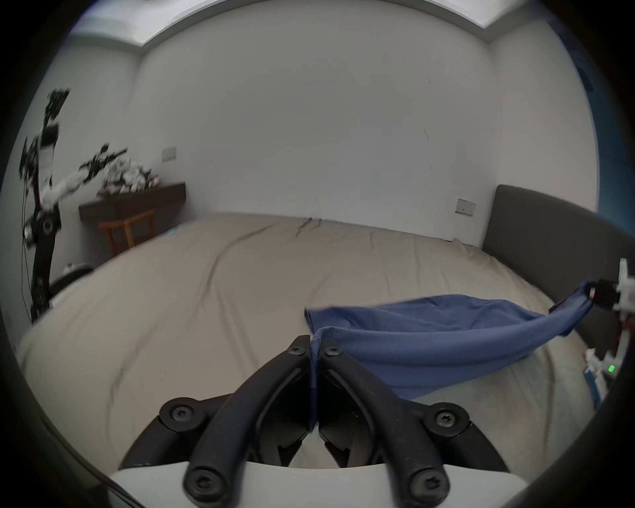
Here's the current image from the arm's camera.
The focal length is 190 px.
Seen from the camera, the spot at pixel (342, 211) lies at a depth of 1.12 metres.
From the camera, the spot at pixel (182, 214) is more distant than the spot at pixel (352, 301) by 0.76 metres.
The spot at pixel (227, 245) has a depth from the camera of 0.68 metres.
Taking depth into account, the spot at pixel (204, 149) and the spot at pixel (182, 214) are 0.54 metres apart.
